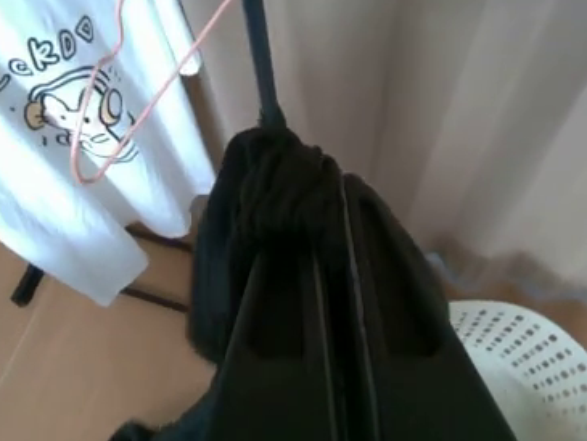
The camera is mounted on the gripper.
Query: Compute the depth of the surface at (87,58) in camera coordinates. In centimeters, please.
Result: From the viewpoint of this photo, the surface at (87,58) is 69.4 centimeters away.
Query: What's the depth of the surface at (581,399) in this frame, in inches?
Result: Measured from the camera, the surface at (581,399) is 39.8 inches away.
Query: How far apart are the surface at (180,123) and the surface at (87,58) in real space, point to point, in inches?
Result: The segment joining the surface at (180,123) and the surface at (87,58) has a length of 10.4 inches.
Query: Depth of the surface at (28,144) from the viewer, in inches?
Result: In this image, the depth of the surface at (28,144) is roughly 27.1 inches.
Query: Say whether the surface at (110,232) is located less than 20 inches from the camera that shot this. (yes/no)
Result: no
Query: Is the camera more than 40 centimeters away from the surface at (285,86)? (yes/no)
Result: yes
